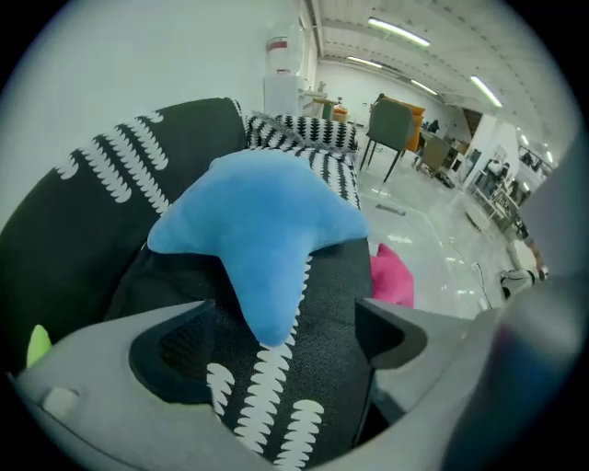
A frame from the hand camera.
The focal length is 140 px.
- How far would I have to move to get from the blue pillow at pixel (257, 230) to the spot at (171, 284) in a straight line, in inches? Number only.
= 8.7
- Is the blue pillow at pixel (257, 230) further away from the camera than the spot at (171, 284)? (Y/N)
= N
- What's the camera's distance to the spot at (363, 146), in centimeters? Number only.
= 218.3
